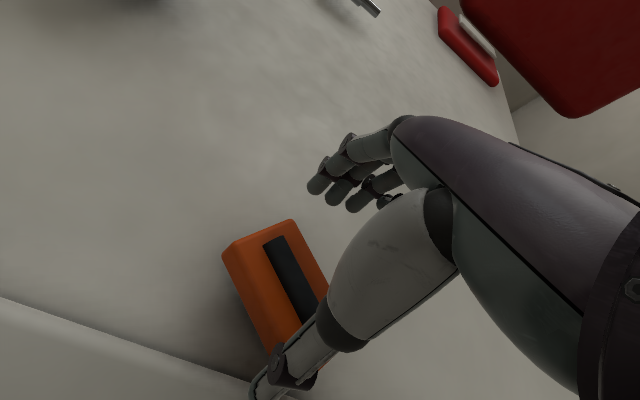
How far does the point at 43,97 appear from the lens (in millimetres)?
193

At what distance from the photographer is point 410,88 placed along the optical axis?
52.6 cm

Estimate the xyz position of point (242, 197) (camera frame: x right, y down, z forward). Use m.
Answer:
(-0.064, -0.002, 0.243)

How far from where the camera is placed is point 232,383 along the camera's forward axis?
0.549ft

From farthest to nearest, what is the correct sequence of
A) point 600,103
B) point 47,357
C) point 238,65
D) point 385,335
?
point 600,103 > point 238,65 > point 385,335 > point 47,357

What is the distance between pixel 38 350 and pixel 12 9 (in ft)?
0.76

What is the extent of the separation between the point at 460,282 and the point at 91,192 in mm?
373

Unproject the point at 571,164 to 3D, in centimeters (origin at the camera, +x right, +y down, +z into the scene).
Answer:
(167.0, -23.6, 196.1)

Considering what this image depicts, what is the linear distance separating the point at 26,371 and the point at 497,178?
0.632 feet

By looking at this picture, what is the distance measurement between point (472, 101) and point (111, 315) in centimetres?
76.5

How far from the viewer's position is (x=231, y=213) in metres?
0.23

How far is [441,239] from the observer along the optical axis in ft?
0.26

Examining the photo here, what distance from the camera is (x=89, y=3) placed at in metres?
0.24

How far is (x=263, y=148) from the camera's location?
0.912 ft

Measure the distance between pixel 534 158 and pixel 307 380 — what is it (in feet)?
0.38

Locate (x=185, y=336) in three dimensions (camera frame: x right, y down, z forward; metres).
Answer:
(-0.082, 0.083, 0.180)

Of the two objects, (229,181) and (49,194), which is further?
(229,181)

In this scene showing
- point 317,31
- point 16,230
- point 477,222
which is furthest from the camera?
point 317,31

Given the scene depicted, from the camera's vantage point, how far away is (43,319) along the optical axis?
137mm

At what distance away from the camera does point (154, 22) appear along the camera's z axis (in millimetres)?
271

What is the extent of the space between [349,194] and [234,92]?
0.15 metres

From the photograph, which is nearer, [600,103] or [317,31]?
[317,31]

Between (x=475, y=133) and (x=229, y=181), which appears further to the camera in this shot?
(x=229, y=181)
